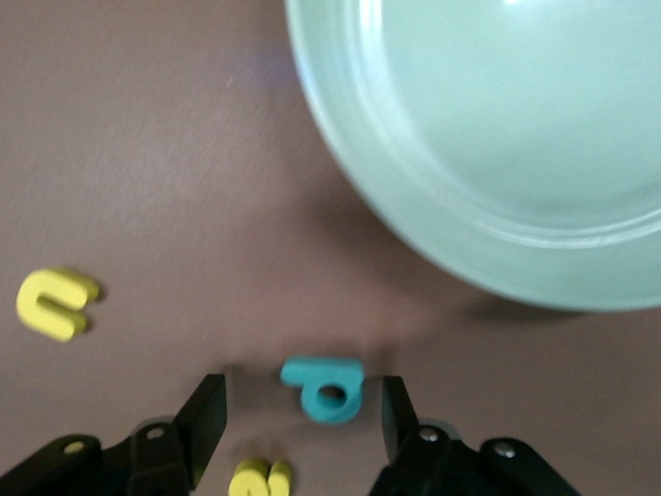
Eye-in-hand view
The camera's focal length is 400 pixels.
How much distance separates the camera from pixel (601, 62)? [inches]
5.3
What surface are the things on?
They are on a plain, smooth brownish surface.
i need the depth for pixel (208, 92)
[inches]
5.7
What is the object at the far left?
It is a yellow, curved piece shaped like a letter.
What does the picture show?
A black two-fingered gripper is over a brownish surface with a pale green plate, a teal letter-shaped piece and some yellow pieces.
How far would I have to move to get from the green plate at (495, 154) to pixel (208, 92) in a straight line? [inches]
4.1
